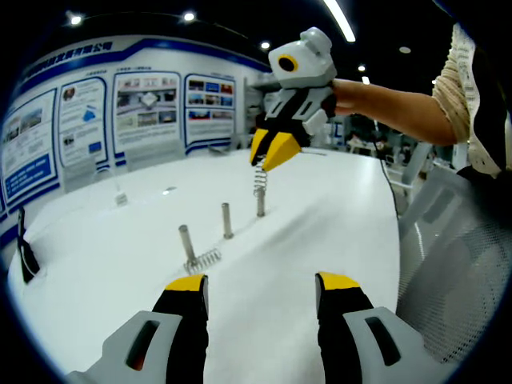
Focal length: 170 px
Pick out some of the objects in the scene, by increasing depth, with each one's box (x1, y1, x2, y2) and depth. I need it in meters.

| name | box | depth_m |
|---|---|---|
| metal rod | [178, 225, 197, 263] | 0.183 |
| metal rod | [222, 202, 234, 239] | 0.261 |
| metal rod | [256, 188, 265, 217] | 0.313 |
| gray mesh chair | [125, 140, 185, 171] | 0.845 |
| blue white poster | [113, 72, 180, 154] | 1.549 |
| blue white poster | [185, 74, 235, 146] | 2.187 |

